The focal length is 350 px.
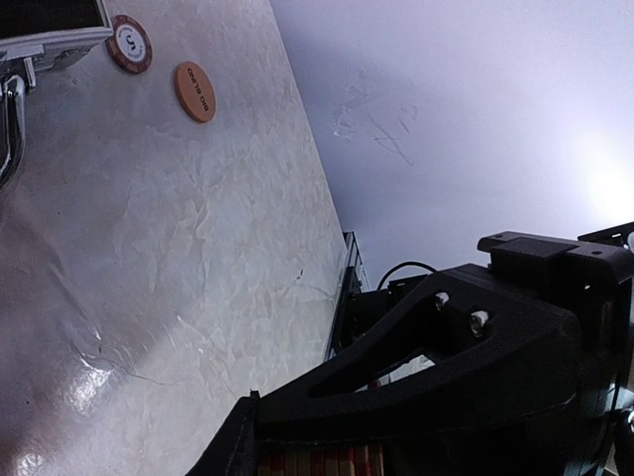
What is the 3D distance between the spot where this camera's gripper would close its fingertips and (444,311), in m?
0.047

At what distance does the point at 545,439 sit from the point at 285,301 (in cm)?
26.2

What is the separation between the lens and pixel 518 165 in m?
0.582

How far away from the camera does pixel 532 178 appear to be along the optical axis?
1.933 feet

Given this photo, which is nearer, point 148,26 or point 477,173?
point 148,26

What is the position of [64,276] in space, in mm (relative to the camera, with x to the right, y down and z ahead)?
(-99, 15, 112)

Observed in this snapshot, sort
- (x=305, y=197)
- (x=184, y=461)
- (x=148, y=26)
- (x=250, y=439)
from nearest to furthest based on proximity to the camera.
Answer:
(x=250, y=439) → (x=184, y=461) → (x=148, y=26) → (x=305, y=197)

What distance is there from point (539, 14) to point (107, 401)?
74.3 cm

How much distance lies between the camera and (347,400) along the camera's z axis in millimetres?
76

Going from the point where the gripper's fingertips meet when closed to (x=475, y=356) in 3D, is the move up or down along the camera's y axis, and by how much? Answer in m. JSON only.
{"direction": "up", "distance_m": 0.025}

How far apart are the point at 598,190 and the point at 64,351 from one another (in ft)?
2.781

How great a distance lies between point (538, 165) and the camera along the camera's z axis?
0.575 metres

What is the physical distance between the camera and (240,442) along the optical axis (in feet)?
0.223

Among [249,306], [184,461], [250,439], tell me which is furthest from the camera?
[249,306]

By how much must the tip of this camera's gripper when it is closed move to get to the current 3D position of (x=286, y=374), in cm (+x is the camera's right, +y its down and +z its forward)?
(-2.8, 6.6, 19.1)

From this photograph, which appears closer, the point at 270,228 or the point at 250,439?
the point at 250,439

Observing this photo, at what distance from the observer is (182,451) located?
0.147 m

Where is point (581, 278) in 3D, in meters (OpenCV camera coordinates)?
(0.070, 0.011, 0.074)

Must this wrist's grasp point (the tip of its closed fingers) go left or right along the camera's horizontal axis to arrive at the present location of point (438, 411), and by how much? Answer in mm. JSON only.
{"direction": "right", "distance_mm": 25}

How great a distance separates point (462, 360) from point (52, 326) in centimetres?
13.4

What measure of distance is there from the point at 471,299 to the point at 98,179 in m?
0.157

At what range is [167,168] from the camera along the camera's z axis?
0.621 feet

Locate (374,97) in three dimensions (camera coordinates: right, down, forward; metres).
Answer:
(0.098, -0.244, 0.571)

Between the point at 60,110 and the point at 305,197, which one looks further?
the point at 305,197

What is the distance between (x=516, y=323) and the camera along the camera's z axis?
7.0 centimetres

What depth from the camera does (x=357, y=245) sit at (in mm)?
703

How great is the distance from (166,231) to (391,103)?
0.501 m
